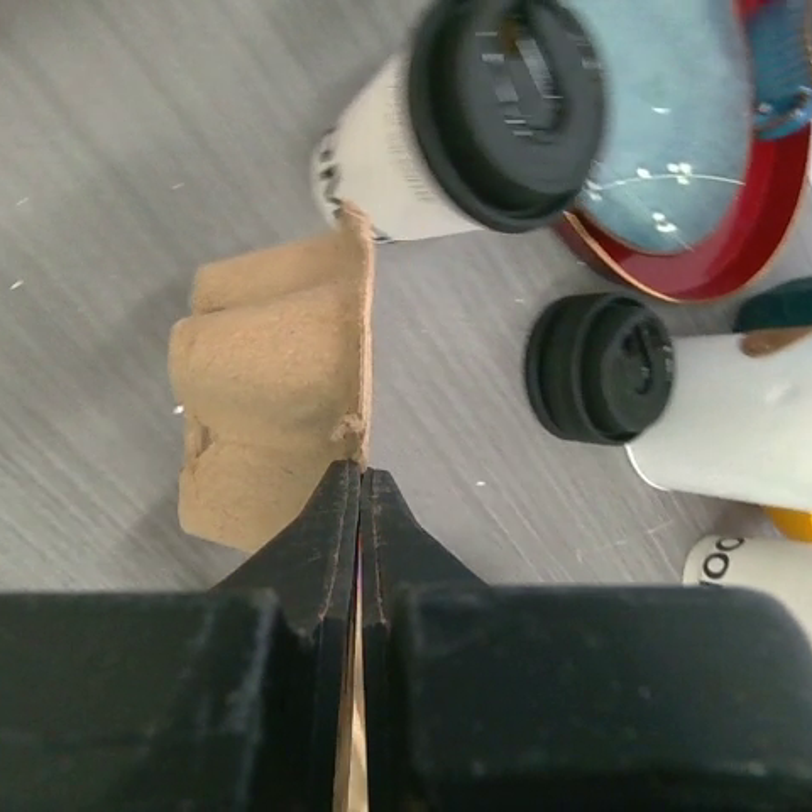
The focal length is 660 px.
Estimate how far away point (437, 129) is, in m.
0.218
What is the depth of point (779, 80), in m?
0.430
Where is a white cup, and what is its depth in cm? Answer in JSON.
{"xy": [797, 423], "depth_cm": 33.4}
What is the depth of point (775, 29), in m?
0.428
